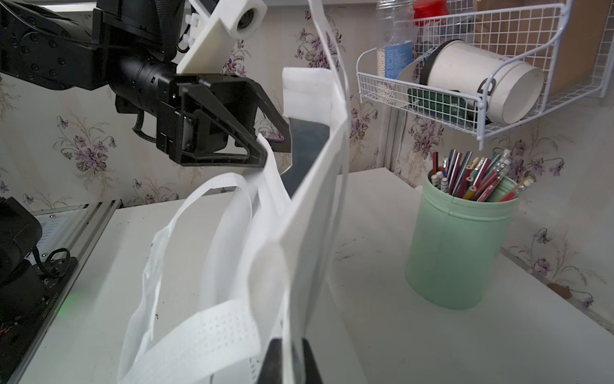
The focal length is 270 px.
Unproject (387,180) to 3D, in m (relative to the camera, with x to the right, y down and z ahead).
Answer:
(0.201, -0.025, 0.714)

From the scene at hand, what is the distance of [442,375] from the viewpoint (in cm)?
31.2

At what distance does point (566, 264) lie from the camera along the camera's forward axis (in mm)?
447

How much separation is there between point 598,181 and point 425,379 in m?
0.35

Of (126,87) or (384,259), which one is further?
(384,259)

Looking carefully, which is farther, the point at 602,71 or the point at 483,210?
the point at 602,71

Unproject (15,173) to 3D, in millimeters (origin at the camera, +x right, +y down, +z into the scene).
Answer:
(-656, -38, 554)

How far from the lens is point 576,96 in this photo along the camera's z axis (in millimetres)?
379

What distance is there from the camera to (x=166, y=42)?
24.8 cm

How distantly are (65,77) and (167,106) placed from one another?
103 mm

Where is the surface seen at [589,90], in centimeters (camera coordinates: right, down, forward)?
(35.6, -12.0, 38.1)

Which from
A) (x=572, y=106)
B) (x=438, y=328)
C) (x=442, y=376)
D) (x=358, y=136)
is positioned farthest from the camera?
(x=358, y=136)

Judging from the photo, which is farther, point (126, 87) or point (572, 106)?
point (572, 106)

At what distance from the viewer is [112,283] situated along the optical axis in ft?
1.36

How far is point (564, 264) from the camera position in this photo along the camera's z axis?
451 millimetres

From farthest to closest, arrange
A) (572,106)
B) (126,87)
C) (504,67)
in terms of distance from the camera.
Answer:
(572,106), (504,67), (126,87)

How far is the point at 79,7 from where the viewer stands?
0.46 meters

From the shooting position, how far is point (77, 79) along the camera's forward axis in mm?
228

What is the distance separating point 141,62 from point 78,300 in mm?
359

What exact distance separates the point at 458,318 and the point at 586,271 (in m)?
0.21

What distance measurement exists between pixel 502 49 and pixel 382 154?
0.43m

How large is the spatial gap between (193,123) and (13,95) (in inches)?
23.21

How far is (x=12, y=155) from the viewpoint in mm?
539
